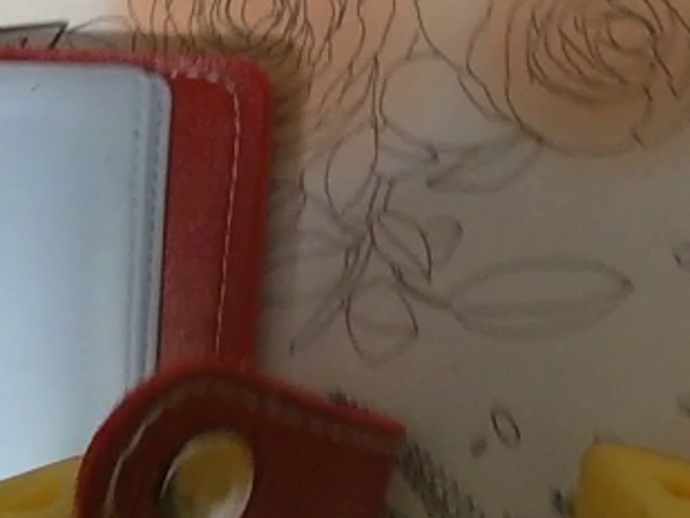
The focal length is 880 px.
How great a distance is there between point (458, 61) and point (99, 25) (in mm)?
49

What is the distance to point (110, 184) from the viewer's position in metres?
0.114

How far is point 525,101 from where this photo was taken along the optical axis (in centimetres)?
10.1

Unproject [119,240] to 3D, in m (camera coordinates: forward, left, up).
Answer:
(0.114, 0.029, 0.003)

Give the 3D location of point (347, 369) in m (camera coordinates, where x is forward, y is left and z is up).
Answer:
(0.109, 0.000, -0.013)

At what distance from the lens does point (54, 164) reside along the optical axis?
0.116 metres

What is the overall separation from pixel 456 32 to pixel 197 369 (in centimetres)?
5.0

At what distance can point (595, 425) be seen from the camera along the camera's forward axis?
102 mm

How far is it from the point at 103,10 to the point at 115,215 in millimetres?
28

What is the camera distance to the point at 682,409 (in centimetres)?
9.9

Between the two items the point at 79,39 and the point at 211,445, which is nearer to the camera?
the point at 211,445

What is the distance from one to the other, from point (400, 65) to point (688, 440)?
0.177 feet

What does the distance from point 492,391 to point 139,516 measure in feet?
0.141

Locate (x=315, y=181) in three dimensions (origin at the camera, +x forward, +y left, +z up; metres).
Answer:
(0.109, 0.004, 0.010)

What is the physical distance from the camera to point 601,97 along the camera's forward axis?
0.324 ft

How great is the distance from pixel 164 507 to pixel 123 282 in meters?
0.038

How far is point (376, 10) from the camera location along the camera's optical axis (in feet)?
0.344

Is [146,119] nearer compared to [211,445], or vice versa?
[211,445]

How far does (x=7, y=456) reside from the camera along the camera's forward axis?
122 millimetres

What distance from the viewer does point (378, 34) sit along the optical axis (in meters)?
0.105
